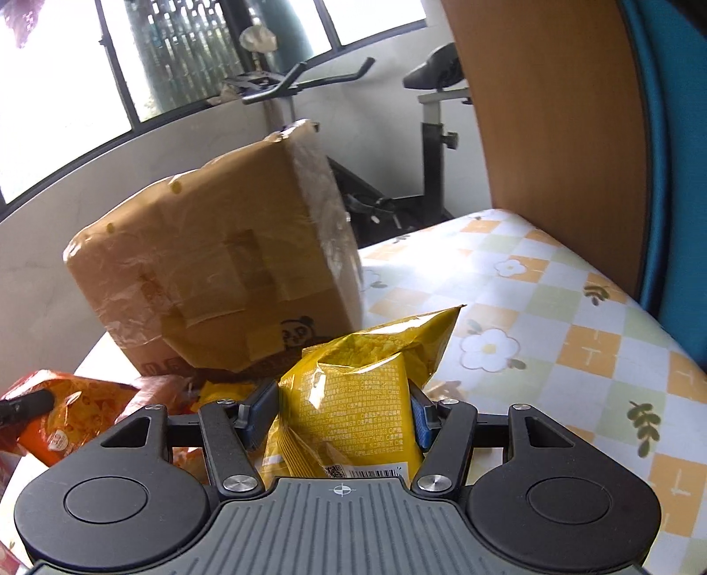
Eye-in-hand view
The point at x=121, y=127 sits 43.8in from the camera.
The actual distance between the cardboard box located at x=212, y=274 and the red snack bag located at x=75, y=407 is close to 7.2in.
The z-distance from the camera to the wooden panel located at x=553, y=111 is 15.5in.
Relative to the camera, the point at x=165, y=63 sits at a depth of 48.2in.
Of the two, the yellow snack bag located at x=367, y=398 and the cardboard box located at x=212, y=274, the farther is the cardboard box.
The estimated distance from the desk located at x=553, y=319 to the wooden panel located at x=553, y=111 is 15.0in.
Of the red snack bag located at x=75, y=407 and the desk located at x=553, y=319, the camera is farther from the desk.
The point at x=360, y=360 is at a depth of 5.2in.
